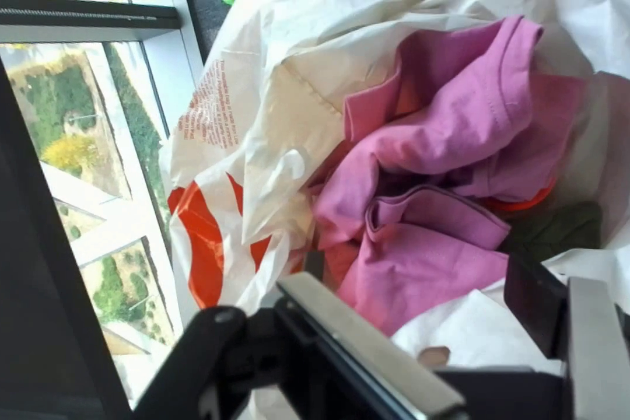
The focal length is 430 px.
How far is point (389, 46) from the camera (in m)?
0.237
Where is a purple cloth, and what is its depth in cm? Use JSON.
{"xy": [475, 142], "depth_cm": 22.4}
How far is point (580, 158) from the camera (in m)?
0.291
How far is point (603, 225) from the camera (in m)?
0.288
